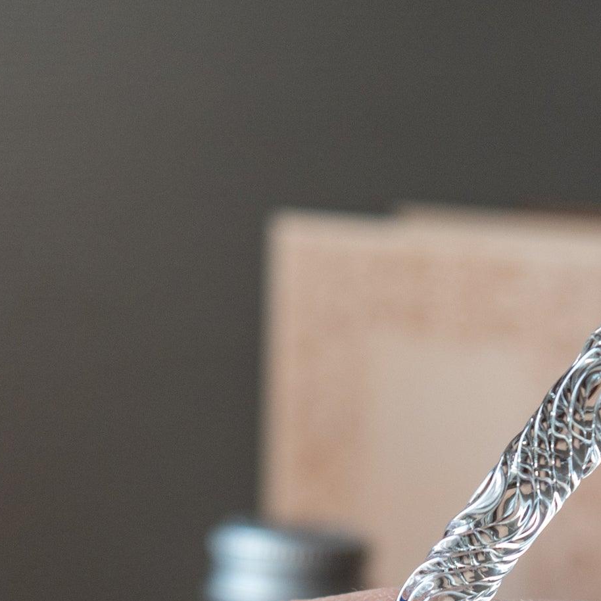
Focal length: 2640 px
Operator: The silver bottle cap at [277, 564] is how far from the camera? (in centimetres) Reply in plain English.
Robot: Looking through the camera, the silver bottle cap at [277, 564] is about 50.7 cm away.
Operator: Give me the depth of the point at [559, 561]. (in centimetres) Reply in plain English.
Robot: The z-distance from the camera to the point at [559, 561] is 56.4 cm.
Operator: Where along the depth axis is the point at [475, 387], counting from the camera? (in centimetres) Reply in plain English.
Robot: Relative to the camera, the point at [475, 387] sits at a depth of 57.7 cm.
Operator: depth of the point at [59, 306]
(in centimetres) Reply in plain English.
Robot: The estimated depth of the point at [59, 306] from the camera is 61.2 cm.
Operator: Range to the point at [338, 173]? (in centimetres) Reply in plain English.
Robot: The distance from the camera to the point at [338, 173] is 69.0 cm.
